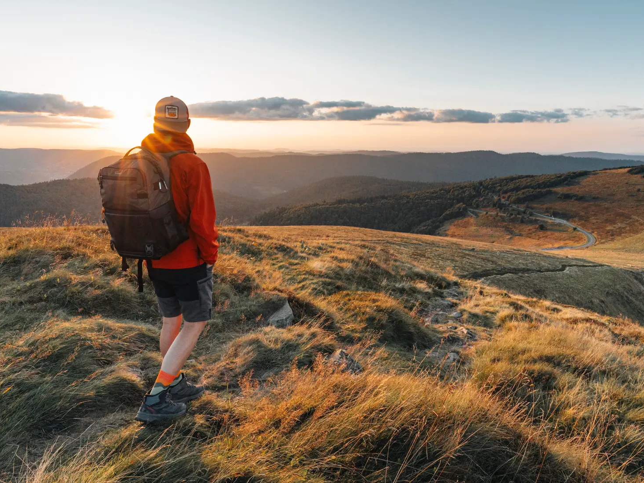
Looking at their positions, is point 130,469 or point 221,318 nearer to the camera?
point 130,469

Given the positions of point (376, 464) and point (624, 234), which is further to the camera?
point (624, 234)

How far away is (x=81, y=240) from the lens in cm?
794

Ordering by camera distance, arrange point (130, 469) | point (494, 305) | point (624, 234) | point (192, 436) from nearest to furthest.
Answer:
point (130, 469)
point (192, 436)
point (494, 305)
point (624, 234)

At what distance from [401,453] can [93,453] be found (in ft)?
7.35

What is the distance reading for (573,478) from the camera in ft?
8.68

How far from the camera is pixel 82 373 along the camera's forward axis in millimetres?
3625

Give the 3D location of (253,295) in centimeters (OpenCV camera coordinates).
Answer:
(-140, 112, 698)

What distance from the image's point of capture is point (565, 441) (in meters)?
3.03

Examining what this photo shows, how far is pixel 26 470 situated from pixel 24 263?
18.4ft

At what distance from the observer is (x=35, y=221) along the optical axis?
29.6 ft

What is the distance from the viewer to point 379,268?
12.9m

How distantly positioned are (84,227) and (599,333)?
49.4ft

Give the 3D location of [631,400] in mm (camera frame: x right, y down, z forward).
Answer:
(3684, 1898, 3931)

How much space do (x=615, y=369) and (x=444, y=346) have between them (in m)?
2.71

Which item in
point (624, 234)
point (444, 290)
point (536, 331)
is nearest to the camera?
point (536, 331)

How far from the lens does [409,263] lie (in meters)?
16.8

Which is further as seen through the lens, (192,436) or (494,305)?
(494,305)

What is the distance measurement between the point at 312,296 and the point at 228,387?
4130mm

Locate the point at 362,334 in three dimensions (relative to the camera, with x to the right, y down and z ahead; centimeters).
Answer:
(78, 177, 642)

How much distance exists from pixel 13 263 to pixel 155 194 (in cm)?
584

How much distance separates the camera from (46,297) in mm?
5344

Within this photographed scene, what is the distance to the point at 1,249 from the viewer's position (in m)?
6.80
